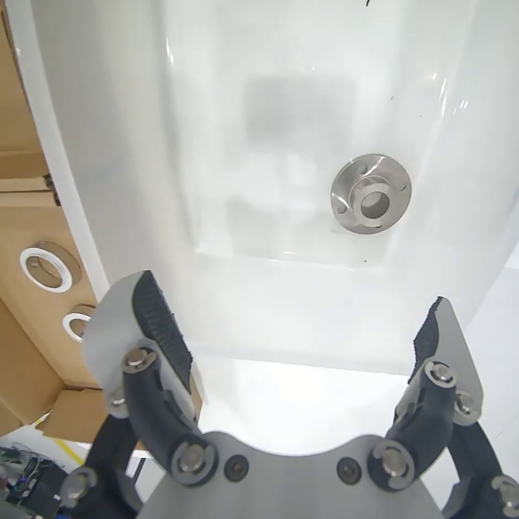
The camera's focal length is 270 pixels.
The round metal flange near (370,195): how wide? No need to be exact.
0.05m

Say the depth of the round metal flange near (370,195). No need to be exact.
0.18m

